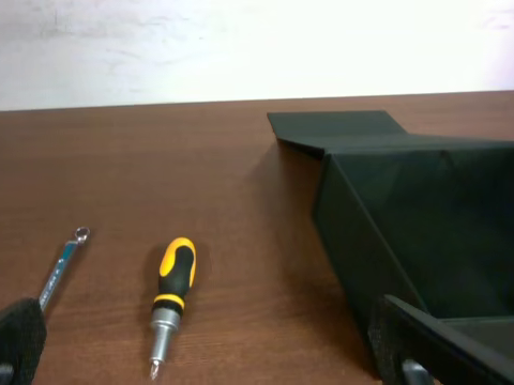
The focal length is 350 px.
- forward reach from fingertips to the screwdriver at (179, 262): 16.7 cm.
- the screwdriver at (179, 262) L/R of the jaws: Left.
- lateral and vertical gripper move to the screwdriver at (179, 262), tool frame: 2.5 cm left and 11.0 cm down.
